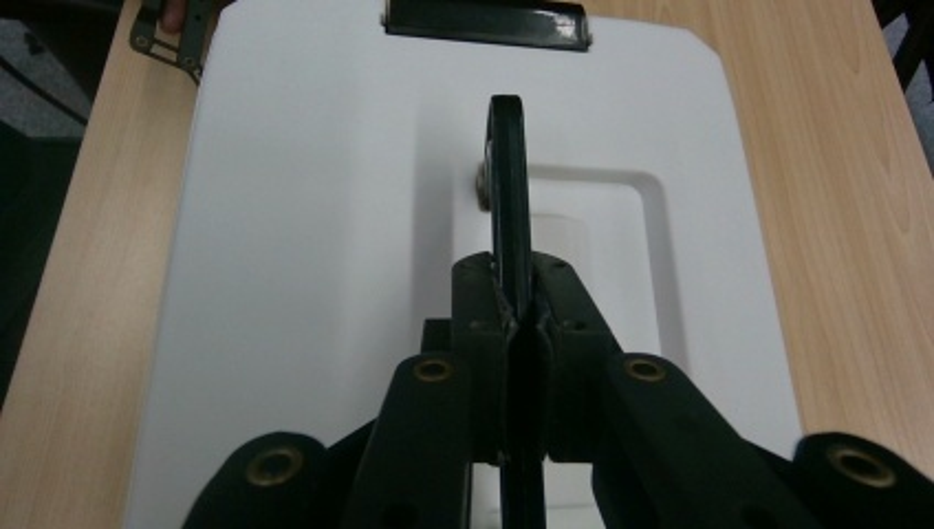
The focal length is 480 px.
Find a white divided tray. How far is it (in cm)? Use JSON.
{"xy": [331, 219], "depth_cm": 14.9}
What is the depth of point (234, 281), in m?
0.13
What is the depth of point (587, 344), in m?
0.08
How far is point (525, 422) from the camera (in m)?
0.09
